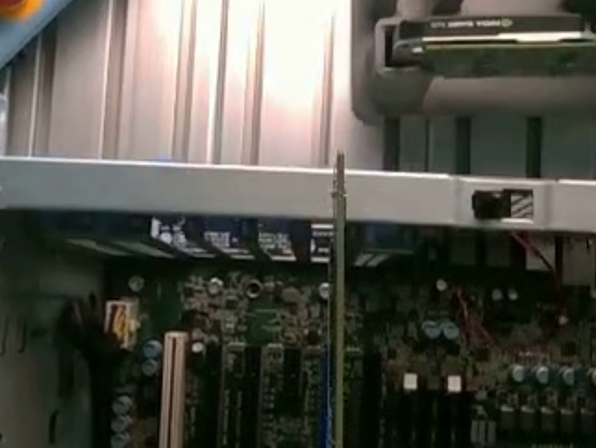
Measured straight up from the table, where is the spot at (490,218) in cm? It's 15.8 cm up.
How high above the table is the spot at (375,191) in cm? It's 16.0 cm up.
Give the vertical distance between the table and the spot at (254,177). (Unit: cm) It's 16.2 cm up.
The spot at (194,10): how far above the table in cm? It's 0.0 cm up.
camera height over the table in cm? It's 39.4 cm up.
